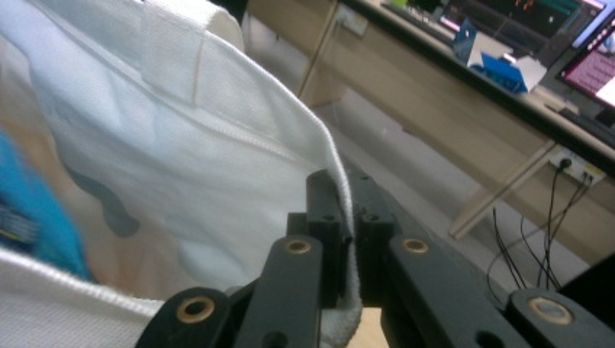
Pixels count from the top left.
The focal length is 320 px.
The camera sees the spot at (x=553, y=38) at a depth of 157 cm.
A string stretched from the spot at (x=486, y=89) to the spot at (x=553, y=38) would measure 61 cm.
Of the spot at (x=475, y=218) and the spot at (x=298, y=221), nearest the camera position is the spot at (x=298, y=221).
As for the spot at (x=512, y=106) and the spot at (x=395, y=42), the farther away is the spot at (x=395, y=42).
The camera depth at the spot at (x=486, y=89) is 134 cm.
The estimated depth of the spot at (x=389, y=89) from the camera is 175 cm.
